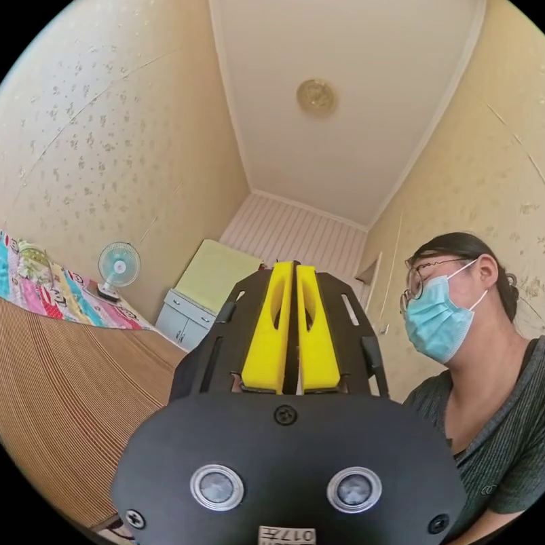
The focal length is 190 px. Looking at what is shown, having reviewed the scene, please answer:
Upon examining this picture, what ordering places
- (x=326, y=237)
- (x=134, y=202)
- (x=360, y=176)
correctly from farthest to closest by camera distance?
1. (x=326, y=237)
2. (x=360, y=176)
3. (x=134, y=202)

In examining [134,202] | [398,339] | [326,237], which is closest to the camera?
[398,339]

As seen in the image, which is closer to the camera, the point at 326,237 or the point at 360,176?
the point at 360,176

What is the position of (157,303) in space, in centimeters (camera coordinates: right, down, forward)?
(-210.8, 56.8, 315.3)

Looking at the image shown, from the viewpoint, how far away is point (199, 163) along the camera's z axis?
2727mm

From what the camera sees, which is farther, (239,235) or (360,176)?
(239,235)

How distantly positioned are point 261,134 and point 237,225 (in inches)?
81.19

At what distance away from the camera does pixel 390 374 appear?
1.23 m

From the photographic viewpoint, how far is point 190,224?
3.25 meters

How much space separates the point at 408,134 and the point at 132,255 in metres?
3.85

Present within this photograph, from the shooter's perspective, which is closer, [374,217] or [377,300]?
[377,300]

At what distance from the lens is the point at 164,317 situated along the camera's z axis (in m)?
3.15

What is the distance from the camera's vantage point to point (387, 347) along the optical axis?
1.48 metres

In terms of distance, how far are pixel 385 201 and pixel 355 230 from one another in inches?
42.34

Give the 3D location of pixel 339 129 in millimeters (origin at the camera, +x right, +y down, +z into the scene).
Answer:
(950, -2140, 2271)

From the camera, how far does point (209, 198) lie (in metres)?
3.38

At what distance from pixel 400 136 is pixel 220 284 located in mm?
3767

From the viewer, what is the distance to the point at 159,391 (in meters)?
0.92

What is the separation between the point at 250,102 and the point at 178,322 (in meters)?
3.84

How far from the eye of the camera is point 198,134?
7.759 feet

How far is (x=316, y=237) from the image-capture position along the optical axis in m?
4.08

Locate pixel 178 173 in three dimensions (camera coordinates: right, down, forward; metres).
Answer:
(-1.432, -1.444, 2.468)

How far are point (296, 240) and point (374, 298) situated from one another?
2236 mm
